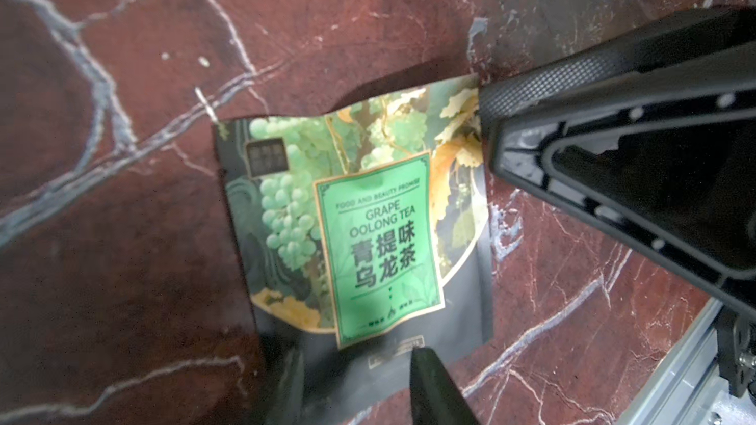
camera depth of the green-and-gold tea bag at (359, 224):
4 inches
